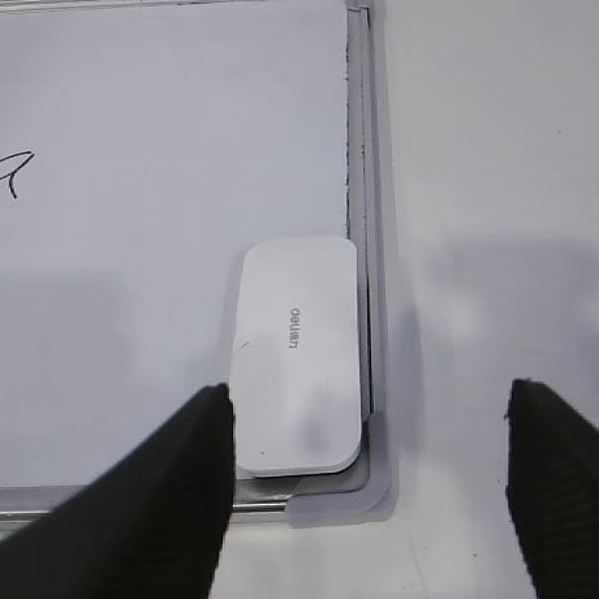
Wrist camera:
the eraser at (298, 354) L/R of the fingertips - left
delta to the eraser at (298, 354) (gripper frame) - left 30 mm, down 82 mm, forward 166 mm
